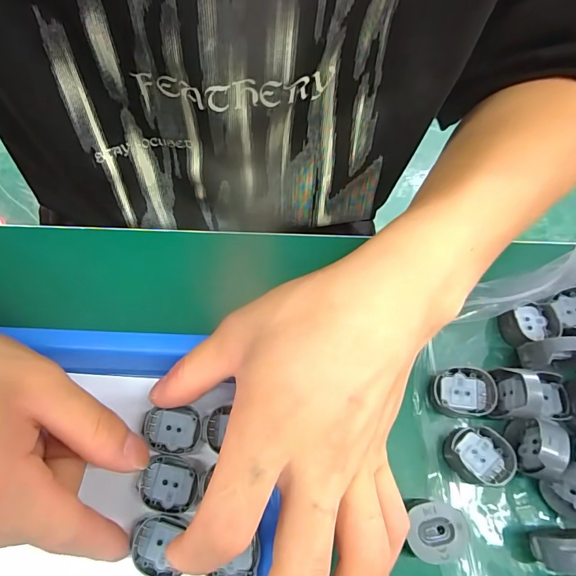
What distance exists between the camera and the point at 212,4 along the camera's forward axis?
0.180m

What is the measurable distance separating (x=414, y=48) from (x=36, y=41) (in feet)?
0.600

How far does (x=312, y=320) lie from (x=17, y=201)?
46.78 inches

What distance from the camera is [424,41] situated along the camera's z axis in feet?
0.721

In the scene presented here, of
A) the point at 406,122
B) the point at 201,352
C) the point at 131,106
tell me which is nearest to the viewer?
the point at 201,352

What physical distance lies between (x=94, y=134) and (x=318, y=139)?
0.441 ft

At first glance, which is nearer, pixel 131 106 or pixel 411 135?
pixel 131 106

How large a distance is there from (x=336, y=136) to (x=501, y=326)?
14.8cm

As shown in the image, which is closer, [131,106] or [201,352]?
[201,352]

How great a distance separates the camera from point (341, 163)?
0.266 metres

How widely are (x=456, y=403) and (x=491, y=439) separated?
0.023 m

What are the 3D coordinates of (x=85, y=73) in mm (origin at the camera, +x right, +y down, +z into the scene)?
(-106, -110, 202)

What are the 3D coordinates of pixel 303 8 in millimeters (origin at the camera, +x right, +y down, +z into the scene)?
(4, -122, 192)

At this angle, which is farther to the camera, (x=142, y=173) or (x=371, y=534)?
(x=142, y=173)

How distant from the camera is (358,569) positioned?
5.26 inches

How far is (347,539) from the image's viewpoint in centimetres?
13.8

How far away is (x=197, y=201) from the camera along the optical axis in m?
0.287

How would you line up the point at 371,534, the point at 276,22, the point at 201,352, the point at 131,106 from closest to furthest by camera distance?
1. the point at 371,534
2. the point at 201,352
3. the point at 276,22
4. the point at 131,106

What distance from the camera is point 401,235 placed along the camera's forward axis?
6.85 inches

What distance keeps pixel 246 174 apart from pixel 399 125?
0.094 m

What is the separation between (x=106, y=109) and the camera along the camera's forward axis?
221mm

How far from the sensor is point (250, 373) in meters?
0.143

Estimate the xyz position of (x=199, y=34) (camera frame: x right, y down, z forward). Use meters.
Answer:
(-0.042, -0.113, 0.187)
